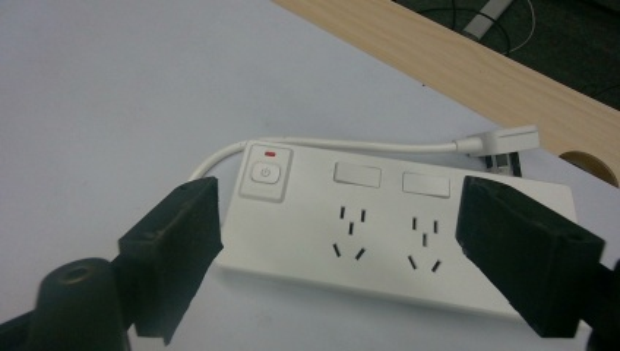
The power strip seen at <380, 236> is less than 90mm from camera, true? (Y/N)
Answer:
N
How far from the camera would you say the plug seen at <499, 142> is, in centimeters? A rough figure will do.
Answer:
20cm
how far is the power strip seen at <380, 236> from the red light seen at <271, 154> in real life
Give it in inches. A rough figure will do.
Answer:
3in
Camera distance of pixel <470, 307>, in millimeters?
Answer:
172mm
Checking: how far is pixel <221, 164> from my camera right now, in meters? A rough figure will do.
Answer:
0.23m
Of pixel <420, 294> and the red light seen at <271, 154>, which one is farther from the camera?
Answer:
The red light seen at <271, 154>
